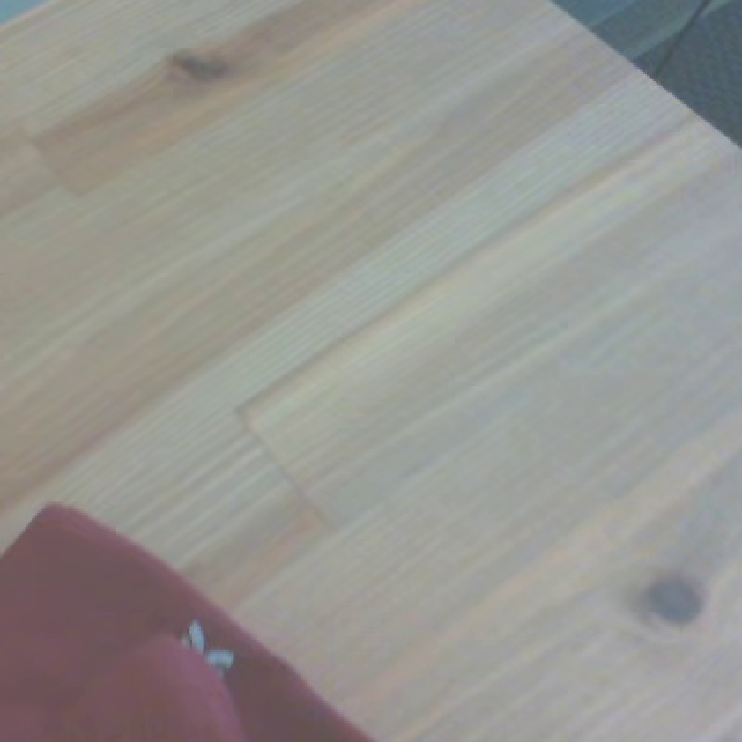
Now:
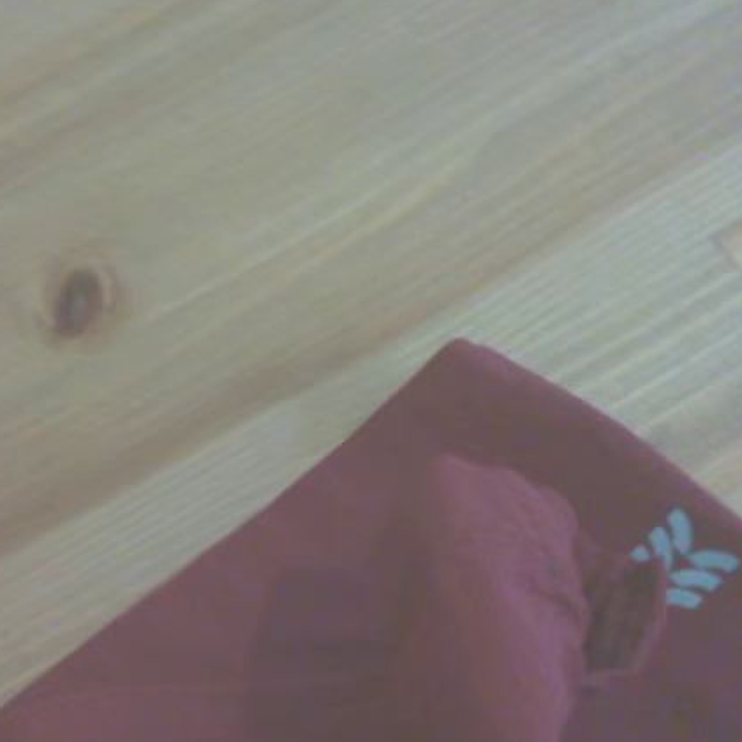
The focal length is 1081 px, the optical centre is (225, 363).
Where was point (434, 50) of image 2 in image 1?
[46, 270]
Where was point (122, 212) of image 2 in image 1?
out of view
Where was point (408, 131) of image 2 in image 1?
[26, 335]
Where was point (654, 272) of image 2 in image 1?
[198, 439]
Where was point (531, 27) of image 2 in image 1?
[117, 251]
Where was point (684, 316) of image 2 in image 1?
[216, 471]
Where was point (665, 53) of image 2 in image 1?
[209, 271]
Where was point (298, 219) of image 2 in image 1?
out of view
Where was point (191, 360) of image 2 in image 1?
out of view
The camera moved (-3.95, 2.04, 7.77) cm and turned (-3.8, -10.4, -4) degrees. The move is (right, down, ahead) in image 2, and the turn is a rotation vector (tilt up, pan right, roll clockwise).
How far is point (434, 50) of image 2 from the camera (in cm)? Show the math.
In image 1: (46, 270)
Lens distortion: small
With the camera's turn undone = (46, 270) rotated by (3.8, 10.4, 4) degrees = (252, 193)
Disparity in x = 252 - 434 = -182 px
Pixels from centre = 252 - 225 = 27 px
Depth = (focal length × move right - pixels from centre × move ahead) / disparity = (1081 × (-3.95) - 27 × 7.77) / (-182) = (-4269.95 - 209.79) / (-182) = -4479.74 / (-182) = 24.6 cm
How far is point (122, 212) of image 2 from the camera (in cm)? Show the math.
In image 1: out of view, so can't triangulate
Depth ≈ 24.7 cm
